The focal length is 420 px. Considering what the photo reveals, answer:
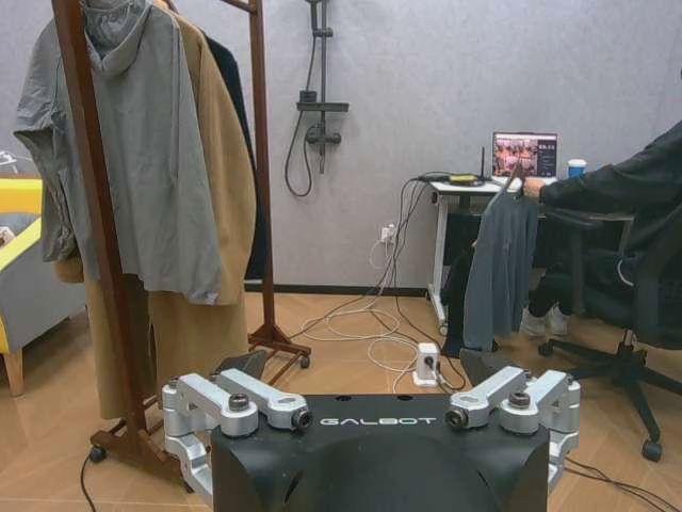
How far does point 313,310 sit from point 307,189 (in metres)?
0.704

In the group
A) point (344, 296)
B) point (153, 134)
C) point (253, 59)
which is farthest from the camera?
point (344, 296)

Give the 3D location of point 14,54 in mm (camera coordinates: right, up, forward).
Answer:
(-1761, 1107, 2228)

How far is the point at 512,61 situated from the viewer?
7.233ft

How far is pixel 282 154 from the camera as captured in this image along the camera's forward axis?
2.385 m

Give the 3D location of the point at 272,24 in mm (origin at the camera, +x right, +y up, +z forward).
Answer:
(-370, 1239, 2171)

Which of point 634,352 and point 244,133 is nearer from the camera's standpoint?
point 244,133

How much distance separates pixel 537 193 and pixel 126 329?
1507mm

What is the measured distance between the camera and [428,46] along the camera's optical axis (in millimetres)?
2196

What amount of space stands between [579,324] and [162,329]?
82.67 inches

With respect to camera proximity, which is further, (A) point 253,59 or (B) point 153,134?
(A) point 253,59

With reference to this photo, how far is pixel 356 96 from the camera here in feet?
7.489

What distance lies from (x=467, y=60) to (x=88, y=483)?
2432mm

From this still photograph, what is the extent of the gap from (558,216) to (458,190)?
517 millimetres

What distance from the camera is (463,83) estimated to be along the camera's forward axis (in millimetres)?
2245

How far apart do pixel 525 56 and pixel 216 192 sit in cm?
197.5

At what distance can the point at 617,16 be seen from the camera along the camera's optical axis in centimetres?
212.6

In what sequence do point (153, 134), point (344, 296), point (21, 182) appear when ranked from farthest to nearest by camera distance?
point (344, 296)
point (21, 182)
point (153, 134)

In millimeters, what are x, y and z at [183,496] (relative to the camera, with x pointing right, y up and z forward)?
(-450, -663, 1174)

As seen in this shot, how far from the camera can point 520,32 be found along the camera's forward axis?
7.091 ft

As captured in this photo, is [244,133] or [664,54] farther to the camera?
[664,54]

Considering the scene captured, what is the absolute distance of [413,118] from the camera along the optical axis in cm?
230.8

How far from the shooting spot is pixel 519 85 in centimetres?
223.9
